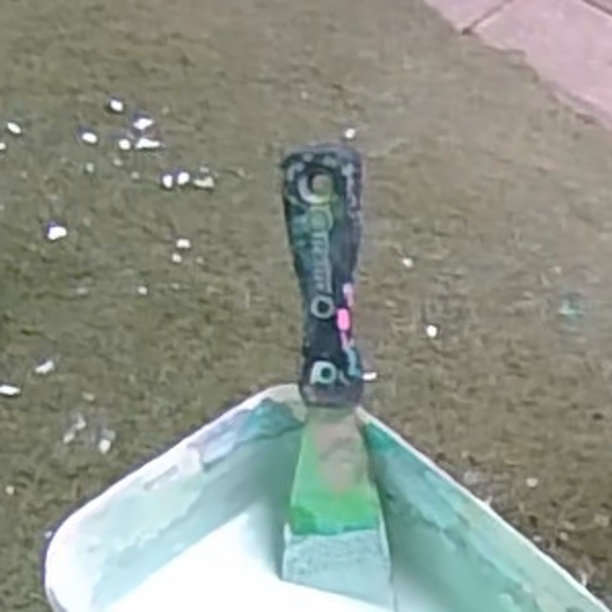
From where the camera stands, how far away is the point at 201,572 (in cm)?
46.6

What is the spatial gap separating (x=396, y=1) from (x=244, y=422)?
459mm

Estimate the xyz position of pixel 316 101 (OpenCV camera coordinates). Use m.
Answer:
(0.006, -0.125, 0.731)

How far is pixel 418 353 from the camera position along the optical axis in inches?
23.34

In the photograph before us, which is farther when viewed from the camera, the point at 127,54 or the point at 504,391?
the point at 127,54

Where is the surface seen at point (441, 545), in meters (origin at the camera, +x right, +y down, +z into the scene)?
(0.053, 0.094, 0.454)

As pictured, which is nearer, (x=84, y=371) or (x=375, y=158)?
(x=84, y=371)

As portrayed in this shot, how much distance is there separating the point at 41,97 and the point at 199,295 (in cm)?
19.0

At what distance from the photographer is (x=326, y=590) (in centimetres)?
46.1

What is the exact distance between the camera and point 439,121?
28.78 inches

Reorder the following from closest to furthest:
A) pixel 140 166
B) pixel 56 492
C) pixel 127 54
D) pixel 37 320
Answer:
pixel 56 492
pixel 37 320
pixel 140 166
pixel 127 54

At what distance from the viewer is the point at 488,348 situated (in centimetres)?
59.8

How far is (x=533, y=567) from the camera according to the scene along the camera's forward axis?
41.4cm

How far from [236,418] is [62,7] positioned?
432mm

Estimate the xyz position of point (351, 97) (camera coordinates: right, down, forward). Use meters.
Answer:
(0.028, -0.128, 0.732)

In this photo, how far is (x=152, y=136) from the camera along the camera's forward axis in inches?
27.64

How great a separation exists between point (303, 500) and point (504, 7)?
1.659ft

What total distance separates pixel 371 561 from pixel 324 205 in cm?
14.0

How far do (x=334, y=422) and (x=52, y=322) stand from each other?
0.21 meters

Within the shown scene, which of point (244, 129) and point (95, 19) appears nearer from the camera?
point (244, 129)

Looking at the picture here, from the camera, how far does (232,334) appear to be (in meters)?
0.60

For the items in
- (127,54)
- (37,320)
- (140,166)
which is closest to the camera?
(37,320)

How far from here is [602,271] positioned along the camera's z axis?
0.64m
